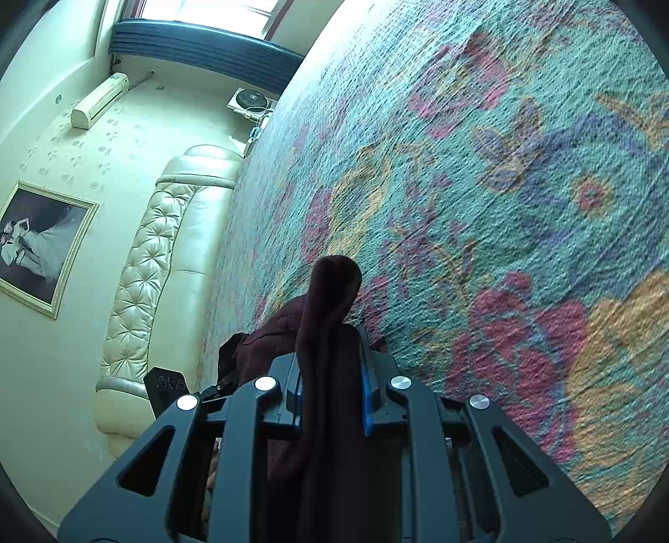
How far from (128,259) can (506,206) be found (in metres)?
1.694

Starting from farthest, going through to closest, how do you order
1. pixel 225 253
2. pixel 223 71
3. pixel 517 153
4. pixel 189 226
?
pixel 223 71, pixel 189 226, pixel 225 253, pixel 517 153

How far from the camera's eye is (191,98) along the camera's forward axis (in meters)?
2.110

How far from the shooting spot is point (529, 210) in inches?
2.89

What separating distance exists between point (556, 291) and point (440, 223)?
0.064 meters

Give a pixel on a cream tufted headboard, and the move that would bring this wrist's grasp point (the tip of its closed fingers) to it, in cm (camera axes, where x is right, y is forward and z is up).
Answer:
[146, 272], offset (-106.7, 104.1, 4.7)

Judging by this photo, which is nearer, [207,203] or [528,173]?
[528,173]

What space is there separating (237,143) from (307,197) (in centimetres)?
234.9

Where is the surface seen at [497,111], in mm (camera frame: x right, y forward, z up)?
(77, 87, 77)

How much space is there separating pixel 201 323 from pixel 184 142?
179.2 centimetres

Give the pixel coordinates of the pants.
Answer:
[330,292]

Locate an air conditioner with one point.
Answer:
[98,100]

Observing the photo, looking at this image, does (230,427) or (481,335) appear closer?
(230,427)

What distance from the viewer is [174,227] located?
132.3 cm

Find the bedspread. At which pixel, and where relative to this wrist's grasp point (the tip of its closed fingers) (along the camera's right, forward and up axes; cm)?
(501, 188), offset (6.6, -4.4, 7.1)

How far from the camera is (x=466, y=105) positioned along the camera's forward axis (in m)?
0.105

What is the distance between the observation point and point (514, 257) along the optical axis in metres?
0.077

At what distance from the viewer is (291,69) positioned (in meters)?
2.081

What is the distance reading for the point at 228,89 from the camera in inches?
88.98

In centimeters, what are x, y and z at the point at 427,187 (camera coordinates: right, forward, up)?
(4.8, 12.4, 4.5)

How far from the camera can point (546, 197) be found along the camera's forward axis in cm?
6.7
